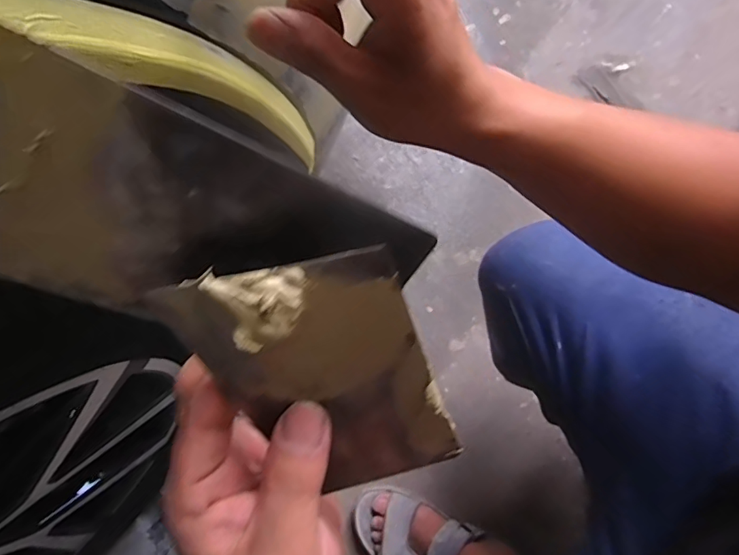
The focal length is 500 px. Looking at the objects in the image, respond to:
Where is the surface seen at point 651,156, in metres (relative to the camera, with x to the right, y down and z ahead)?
(0.153, -0.066, 0.273)

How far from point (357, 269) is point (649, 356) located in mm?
365

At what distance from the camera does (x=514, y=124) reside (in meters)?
0.257

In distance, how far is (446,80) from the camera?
0.228 meters

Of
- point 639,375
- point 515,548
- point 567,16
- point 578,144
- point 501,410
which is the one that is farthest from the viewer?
point 567,16

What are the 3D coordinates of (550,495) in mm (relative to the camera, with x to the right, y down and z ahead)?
(254, 305, 703)

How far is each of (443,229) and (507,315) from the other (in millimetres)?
300

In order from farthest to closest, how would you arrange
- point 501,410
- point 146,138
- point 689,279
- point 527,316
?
1. point 501,410
2. point 527,316
3. point 689,279
4. point 146,138

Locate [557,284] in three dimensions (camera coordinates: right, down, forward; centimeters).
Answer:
(17.7, 0.6, 47.2)

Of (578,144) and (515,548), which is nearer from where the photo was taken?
(578,144)

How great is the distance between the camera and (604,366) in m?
0.434

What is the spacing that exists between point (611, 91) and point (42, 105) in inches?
35.77

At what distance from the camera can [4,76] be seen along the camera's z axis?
11.8 cm

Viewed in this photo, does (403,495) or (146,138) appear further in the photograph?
(403,495)

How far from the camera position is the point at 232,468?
0.198 meters

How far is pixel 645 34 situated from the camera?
2.857 feet

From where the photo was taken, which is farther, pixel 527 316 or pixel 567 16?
pixel 567 16

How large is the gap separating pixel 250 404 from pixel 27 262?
8.6 cm

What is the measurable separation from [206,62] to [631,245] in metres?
0.263

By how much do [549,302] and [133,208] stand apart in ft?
1.328

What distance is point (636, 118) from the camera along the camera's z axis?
277 millimetres

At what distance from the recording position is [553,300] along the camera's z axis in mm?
468

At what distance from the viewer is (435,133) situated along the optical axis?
0.826 feet
